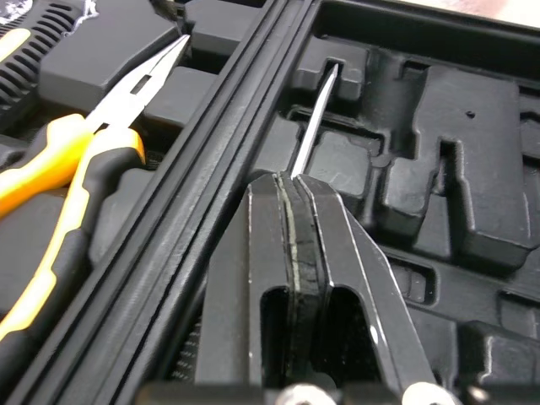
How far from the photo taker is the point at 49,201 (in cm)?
10.8

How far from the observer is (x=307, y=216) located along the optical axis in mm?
69

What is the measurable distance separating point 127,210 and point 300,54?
0.340 ft

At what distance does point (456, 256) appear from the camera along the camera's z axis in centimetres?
11.2

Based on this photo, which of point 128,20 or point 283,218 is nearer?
point 283,218

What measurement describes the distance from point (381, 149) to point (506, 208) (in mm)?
51

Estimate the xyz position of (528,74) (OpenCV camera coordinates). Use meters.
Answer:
(0.135, -0.066, 0.170)

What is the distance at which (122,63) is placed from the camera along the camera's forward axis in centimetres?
13.7

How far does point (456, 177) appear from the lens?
122 mm

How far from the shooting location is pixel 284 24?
0.156 m

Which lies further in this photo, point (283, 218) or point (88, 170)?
point (88, 170)

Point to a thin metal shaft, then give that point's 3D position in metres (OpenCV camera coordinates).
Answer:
[314, 118], at (0.018, -0.034, 0.137)

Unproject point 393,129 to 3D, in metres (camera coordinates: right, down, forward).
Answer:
(0.055, -0.032, 0.147)

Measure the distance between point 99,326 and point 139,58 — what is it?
0.362 ft

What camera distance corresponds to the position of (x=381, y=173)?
0.414 feet

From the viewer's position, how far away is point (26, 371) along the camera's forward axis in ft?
0.260

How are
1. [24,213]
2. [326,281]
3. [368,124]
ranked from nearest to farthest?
1. [326,281]
2. [24,213]
3. [368,124]

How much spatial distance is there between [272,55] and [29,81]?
0.104m
